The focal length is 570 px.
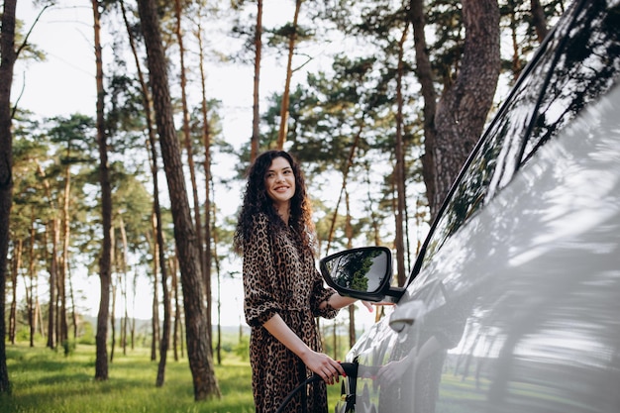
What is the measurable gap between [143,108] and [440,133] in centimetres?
1252

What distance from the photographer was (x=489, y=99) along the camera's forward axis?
6.70 metres

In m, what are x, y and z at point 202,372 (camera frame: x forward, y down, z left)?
(10.02, 2.92, 1.89)

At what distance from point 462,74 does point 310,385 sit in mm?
5336

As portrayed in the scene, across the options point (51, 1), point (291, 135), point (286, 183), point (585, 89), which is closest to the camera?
point (585, 89)

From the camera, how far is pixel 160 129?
9492 mm

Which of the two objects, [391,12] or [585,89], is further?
[391,12]

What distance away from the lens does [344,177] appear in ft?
74.8

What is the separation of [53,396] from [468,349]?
1140 cm

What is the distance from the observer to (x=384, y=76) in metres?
16.1

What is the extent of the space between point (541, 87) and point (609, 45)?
8.8 inches

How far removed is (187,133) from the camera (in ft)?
62.6

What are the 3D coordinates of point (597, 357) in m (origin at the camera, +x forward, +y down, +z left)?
(0.65, 0.17, -0.33)

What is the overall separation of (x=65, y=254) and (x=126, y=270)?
33.0 ft

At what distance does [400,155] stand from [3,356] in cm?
1227

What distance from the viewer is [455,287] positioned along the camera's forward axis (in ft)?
3.44

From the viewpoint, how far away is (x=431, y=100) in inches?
370

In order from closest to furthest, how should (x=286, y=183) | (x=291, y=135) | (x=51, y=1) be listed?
(x=286, y=183) → (x=51, y=1) → (x=291, y=135)

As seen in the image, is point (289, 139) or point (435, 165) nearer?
point (435, 165)

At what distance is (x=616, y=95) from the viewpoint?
2.55 ft

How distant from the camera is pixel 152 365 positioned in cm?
2206

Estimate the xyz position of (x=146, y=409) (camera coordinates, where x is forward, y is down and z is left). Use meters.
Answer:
(8.63, 3.07, 2.48)
